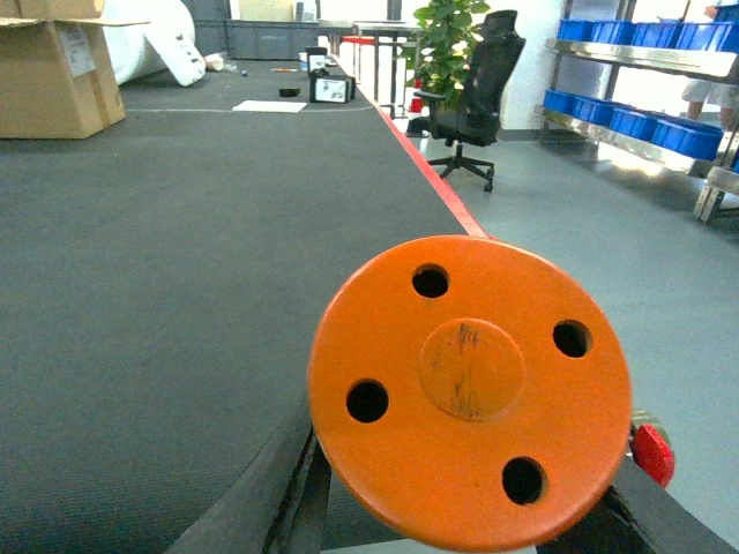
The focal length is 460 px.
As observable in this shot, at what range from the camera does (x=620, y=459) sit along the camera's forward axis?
0.064 metres

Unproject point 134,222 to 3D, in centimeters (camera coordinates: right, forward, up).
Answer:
(-37.3, 70.7, 10.1)

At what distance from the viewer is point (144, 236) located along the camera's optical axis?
0.666 meters

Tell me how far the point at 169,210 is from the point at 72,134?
0.565 metres

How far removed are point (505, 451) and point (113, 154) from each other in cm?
116.5

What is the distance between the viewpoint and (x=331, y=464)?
66 millimetres

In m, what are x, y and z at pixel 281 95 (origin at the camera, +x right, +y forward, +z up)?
(-0.354, 1.686, 0.704)

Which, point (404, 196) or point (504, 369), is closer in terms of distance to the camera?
point (504, 369)

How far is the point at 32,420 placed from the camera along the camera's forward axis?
0.367m

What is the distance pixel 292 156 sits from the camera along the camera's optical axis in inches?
40.44

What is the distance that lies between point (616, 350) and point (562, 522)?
0.98 inches

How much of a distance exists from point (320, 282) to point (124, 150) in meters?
0.746

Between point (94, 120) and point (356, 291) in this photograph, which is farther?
point (94, 120)

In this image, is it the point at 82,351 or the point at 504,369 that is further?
the point at 82,351

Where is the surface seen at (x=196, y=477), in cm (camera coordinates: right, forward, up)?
(-13.0, 33.2, -13.6)

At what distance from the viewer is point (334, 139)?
1163 millimetres

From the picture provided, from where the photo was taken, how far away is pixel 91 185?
0.846 m

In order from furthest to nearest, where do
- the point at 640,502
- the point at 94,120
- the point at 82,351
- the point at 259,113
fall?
the point at 259,113 > the point at 94,120 > the point at 82,351 > the point at 640,502

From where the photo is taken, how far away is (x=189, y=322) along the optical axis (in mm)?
483

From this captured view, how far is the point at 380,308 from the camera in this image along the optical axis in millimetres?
68

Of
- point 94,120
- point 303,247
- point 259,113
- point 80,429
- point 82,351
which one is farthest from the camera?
point 259,113

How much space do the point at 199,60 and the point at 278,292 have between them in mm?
1792

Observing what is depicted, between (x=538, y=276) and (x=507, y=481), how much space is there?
0.030 meters
